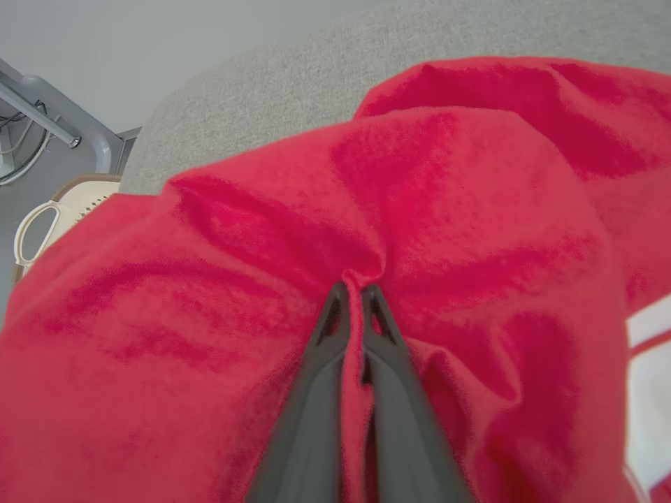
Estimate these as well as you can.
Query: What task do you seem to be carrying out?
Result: I seem to be gripping and handling a piece of soft fabric.
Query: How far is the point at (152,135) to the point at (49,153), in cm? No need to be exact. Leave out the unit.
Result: 102
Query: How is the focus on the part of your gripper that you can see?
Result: Soft and somewhat blurry
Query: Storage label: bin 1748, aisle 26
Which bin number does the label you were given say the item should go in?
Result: The label says bin 1748.
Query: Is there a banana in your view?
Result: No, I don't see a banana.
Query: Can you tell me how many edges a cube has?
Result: Twelve edges
